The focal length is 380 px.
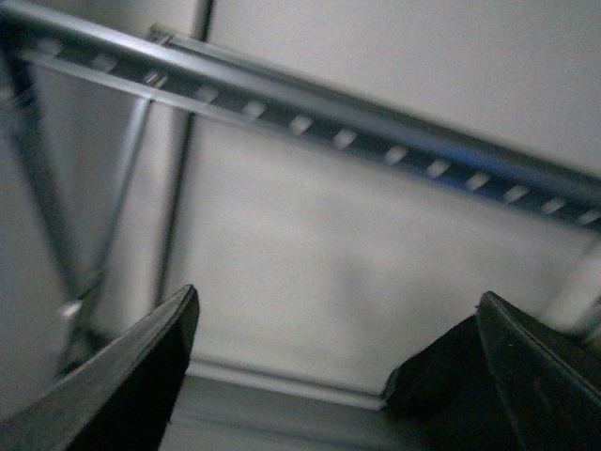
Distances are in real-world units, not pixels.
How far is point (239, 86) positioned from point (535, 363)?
34.7cm

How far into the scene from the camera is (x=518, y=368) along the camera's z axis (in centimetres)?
8.3

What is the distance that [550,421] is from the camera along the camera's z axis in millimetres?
74

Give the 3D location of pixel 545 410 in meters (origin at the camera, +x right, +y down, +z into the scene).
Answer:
(0.050, 0.037, 0.076)

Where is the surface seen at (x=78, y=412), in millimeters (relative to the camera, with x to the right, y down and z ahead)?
(-35, 29, 59)

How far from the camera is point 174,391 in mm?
90

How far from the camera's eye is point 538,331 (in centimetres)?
8.2

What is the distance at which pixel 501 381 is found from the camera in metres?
0.091

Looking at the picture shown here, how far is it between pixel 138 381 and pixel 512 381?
3.21 inches

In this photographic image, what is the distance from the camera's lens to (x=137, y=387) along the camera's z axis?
0.229 feet

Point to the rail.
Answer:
(377, 123)

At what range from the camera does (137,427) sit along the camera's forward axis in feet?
0.229

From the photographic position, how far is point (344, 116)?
36.8cm
